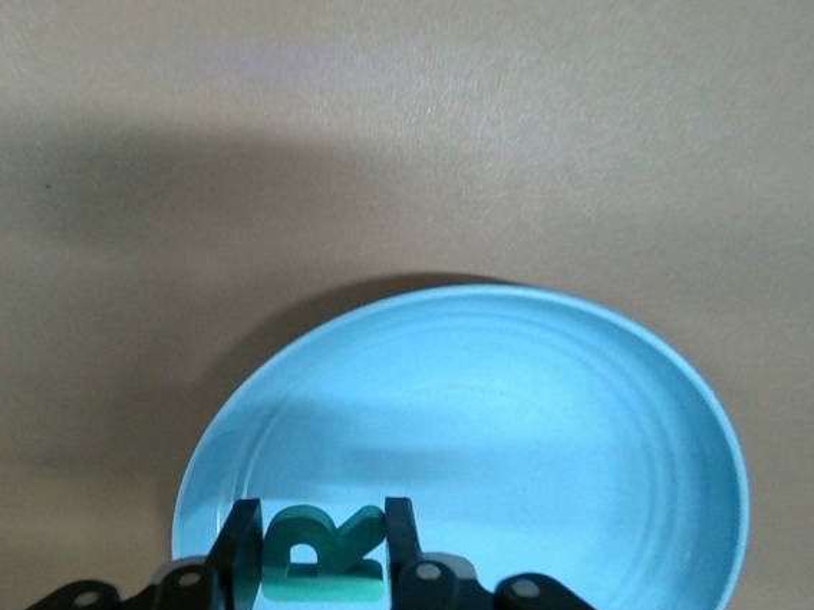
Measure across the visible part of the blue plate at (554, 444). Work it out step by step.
Real size ≈ 17.3 cm
Edges: (232, 396), (747, 506)
Apparent size = sqrt((747 - 232)^2 + (506 - 396)^2) = 527 px
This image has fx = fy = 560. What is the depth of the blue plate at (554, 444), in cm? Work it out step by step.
Distance from the camera = focal length * real size / apparent size = 560 * 17.3 / 527 = 18.4 cm
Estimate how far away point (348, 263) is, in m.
0.18
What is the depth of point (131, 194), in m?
0.17
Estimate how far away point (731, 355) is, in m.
0.20
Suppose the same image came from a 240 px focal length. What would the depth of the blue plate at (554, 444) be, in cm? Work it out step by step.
Distance from the camera = focal length * real size / apparent size = 240 * 17.3 / 527 = 7.9 cm
